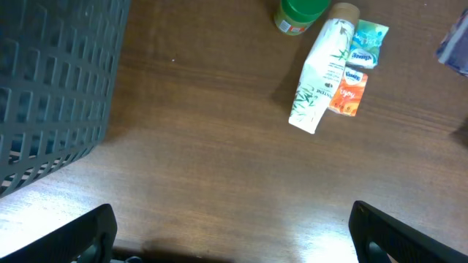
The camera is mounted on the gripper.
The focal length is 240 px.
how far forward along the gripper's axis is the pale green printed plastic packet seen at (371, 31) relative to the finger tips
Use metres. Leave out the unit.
0.353
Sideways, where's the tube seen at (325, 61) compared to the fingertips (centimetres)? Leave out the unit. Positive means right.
+14.5
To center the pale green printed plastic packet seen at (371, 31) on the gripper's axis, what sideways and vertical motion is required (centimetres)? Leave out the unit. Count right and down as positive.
+22.5, -5.0
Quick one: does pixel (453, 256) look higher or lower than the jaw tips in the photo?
lower
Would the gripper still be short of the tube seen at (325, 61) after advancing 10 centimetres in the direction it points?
yes
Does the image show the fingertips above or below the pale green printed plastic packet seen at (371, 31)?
below
